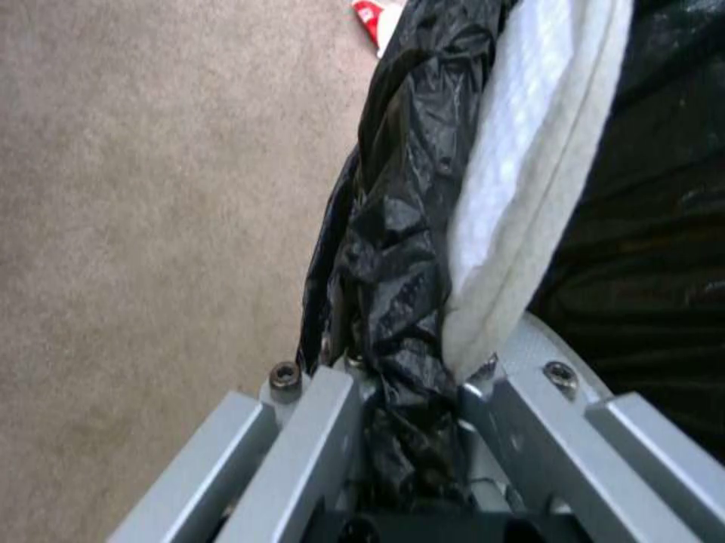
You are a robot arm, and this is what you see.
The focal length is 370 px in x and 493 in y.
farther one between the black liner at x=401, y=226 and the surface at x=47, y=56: The surface at x=47, y=56.
